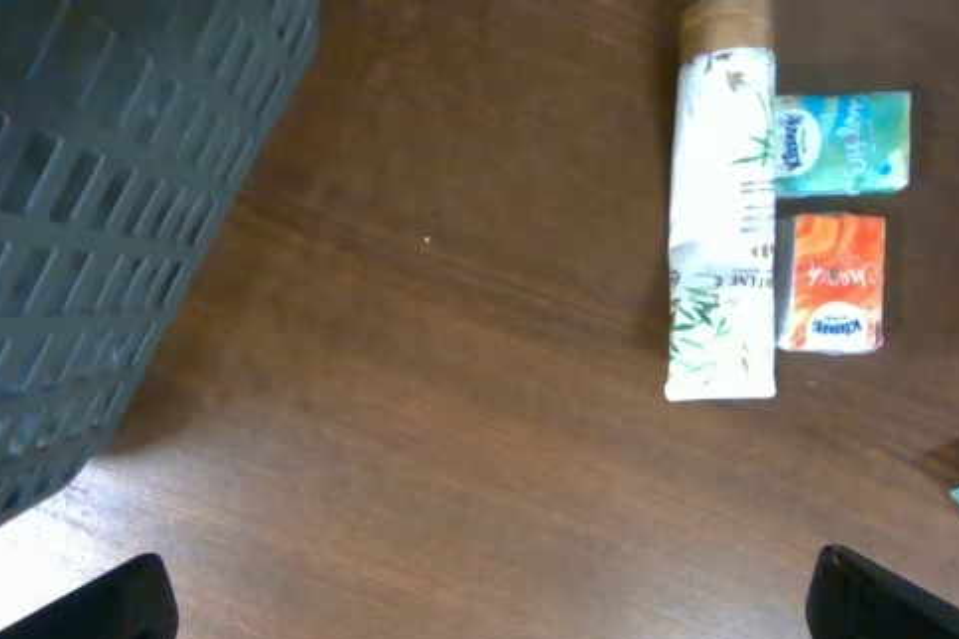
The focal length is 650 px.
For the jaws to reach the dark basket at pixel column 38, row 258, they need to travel 16.0 cm to the left, 0.5 cm up and 14.5 cm forward.
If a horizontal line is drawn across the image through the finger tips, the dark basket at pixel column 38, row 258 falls above it.
